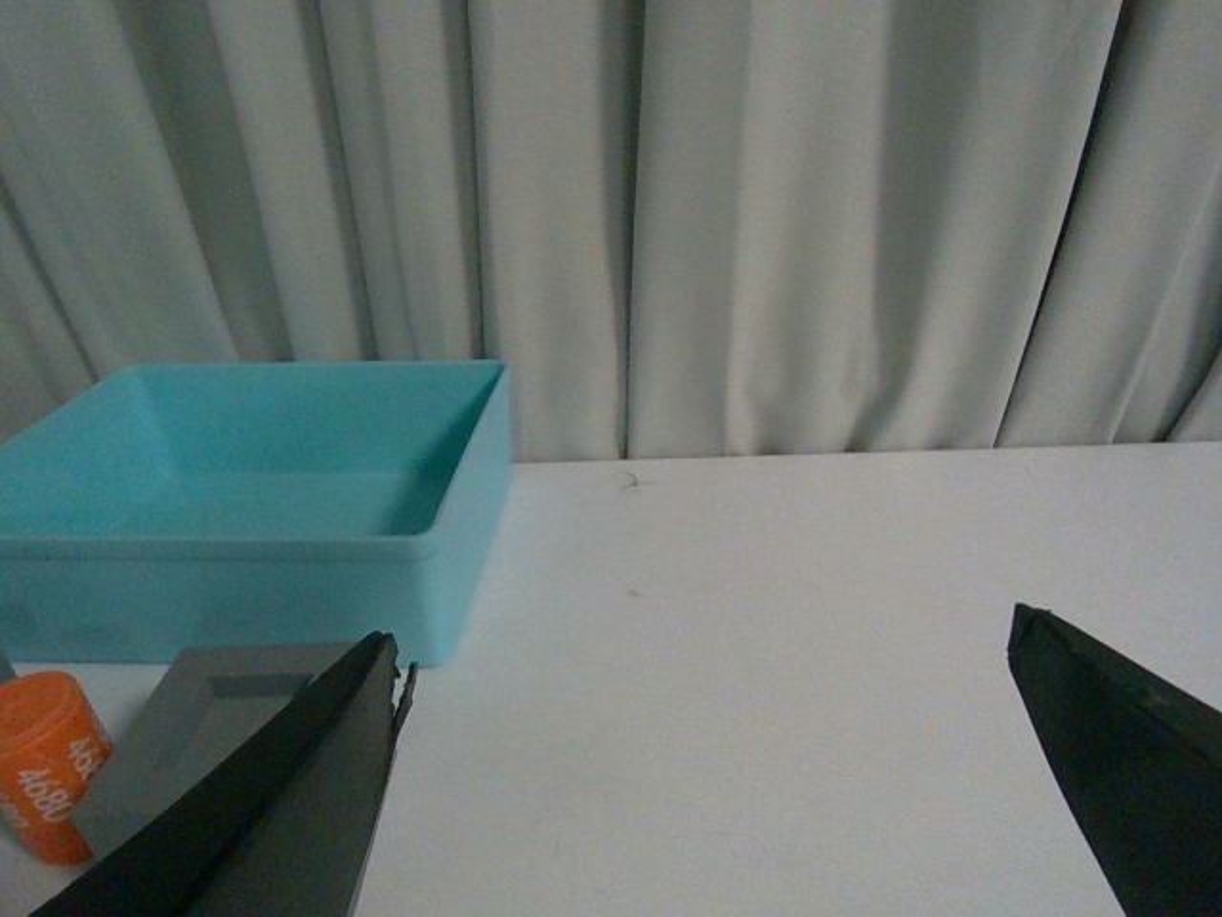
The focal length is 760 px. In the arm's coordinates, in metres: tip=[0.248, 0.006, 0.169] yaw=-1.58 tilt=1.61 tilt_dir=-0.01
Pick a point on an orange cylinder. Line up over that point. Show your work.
Orange cylinder: at (48, 767)
Where the gripper would land: below the picture
Offset right in the picture ≈ -0.257 m
Offset up in the picture ≈ 0.148 m
Picture right, in the arm's axes = (cos(yaw), sin(yaw)) = (cos(-1.58), sin(-1.58)) = (-0.009, -1.000)
Picture up, in the arm's axes = (-sin(yaw), cos(yaw)) = (1.000, -0.009)
Move = offset right × picture right + offset up × picture up = -0.257 × (-0.009, -1.000) + 0.148 × (1.000, -0.009) = (0.150, 0.256) m
Goal = tip + move = (0.248, 0.006) + (0.150, 0.256) = (0.398, 0.262) m
Distance to move = √(0.150² + 0.256²) = 0.297 m
Lined up before the move (within 0.02 m)? 0.297 ≥ 0.02, so no
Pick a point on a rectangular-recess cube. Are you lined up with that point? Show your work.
Rectangular-recess cube: at (212, 717)
Where the gripper would land: below the picture
Offset right in the picture ≈ -0.196 m
Offset up in the picture ≈ 0.171 m
Picture right, in the arm's axes = (cos(yaw), sin(yaw)) = (cos(-1.58), sin(-1.58)) = (-0.009, -1.000)
Picture up, in the arm's axes = (-sin(yaw), cos(yaw)) = (1.000, -0.009)
Move = offset right × picture right + offset up × picture up = -0.196 × (-0.009, -1.000) + 0.171 × (1.000, -0.009) = (0.173, 0.194) m
Goal = tip + move = (0.248, 0.006) + (0.173, 0.194) = (0.421, 0.200) m
Distance to move = √(0.173² + 0.194²) = 0.260 m
Lined up (within 0.02 m)? 0.260 ≥ 0.02, so no
